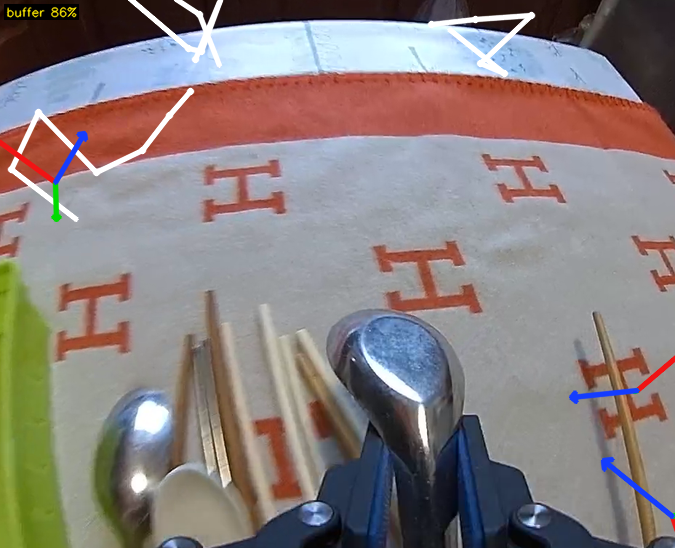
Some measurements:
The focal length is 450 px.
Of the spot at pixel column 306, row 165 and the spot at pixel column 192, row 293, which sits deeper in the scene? the spot at pixel column 306, row 165
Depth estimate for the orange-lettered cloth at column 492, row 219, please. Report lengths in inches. 9.8 inches
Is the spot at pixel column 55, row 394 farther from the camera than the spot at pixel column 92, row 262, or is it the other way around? the spot at pixel column 92, row 262
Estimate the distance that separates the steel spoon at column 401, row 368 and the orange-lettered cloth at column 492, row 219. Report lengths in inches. 6.1 inches
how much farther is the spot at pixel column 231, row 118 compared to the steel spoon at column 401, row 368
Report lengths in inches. 6.4 inches
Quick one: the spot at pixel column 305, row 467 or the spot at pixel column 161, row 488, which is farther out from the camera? the spot at pixel column 305, row 467
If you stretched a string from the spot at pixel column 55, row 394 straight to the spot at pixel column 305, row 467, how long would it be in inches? 5.1 inches
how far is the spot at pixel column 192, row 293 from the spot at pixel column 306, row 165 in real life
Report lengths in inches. 4.0 inches
